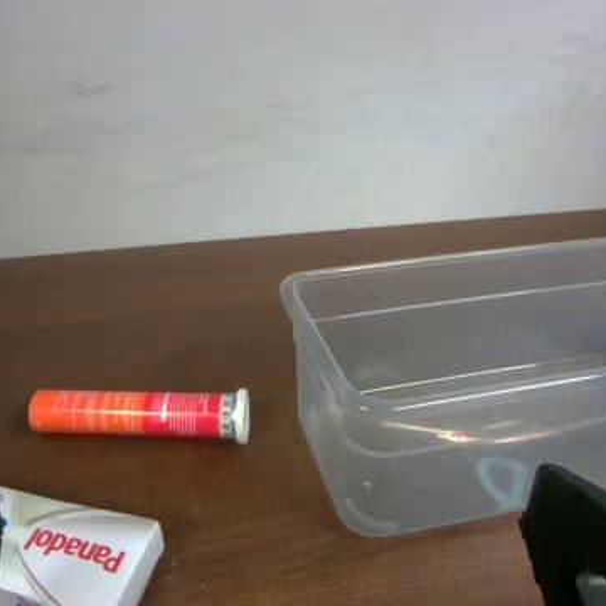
Input: Looking at the orange tube, how wide is it? A rough figure will do.
Output: The width of the orange tube is 1 inch.
Input: Distance from camera: which is greater, the white Panadol box or the orange tube?
Output: Comparing the orange tube and the white Panadol box, the more distant object is the orange tube.
Input: How long is the orange tube in actual size? A rough figure will do.
Output: In the real world, the longest dimension of the orange tube is about 6 inches.
Input: Estimate the distance that separates the orange tube located at (x=140, y=413) and the white Panadol box located at (x=73, y=547). A rough figure will do.
Output: The Euclidean distance from the orange tube to the white Panadol box measures 4 inches.
